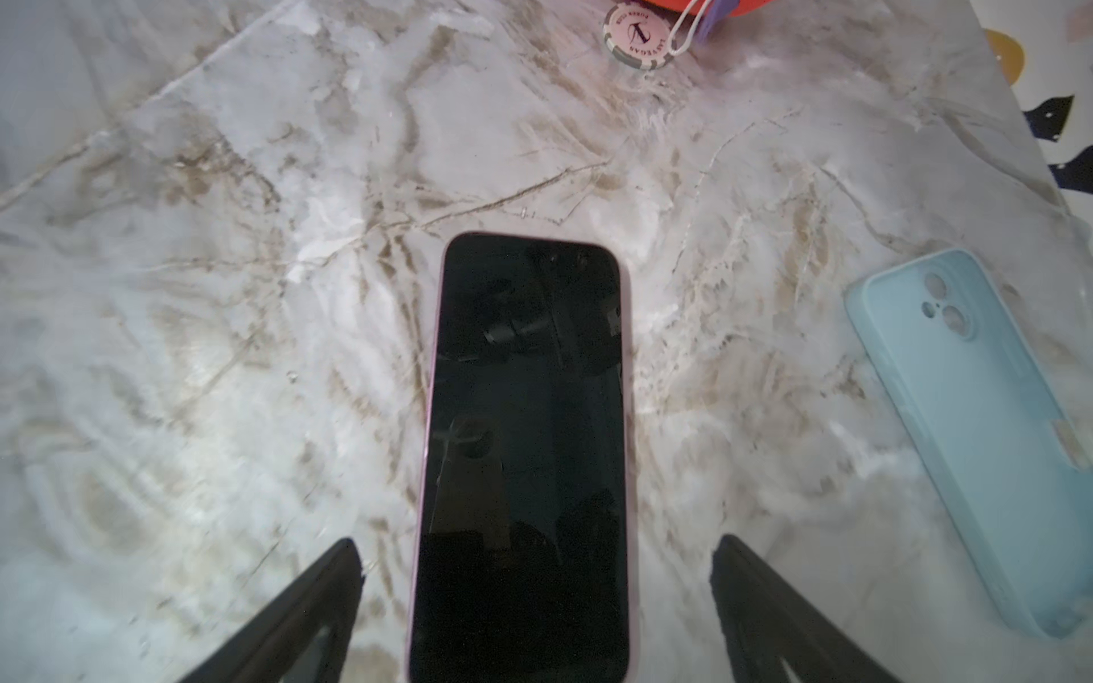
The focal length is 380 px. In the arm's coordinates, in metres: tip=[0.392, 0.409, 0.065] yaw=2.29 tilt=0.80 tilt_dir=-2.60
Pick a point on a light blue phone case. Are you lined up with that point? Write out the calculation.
Light blue phone case: at (977, 406)
Spot straight below the gripper: (516, 535)
Gap right in the image ≈ 0.216 m
Gap up in the image ≈ 0.045 m
Image right, in the arm's axes = (cos(yaw), sin(yaw)) = (cos(2.29), sin(2.29)) = (-0.659, 0.752)
Image up, in the arm's axes = (-sin(yaw), cos(yaw)) = (-0.752, -0.659)
Move = gap right × image right + gap up × image up = 0.216 × (-0.659, 0.752) + 0.045 × (-0.752, -0.659) = (-0.176, 0.133) m
Target = tip + move = (0.392, 0.409) + (-0.176, 0.133) = (0.216, 0.542) m
Length of the move = √((-0.176)² + 0.133²) = 0.221 m
Lined up (within 0.02 m)? 0.221 ≥ 0.02, so no
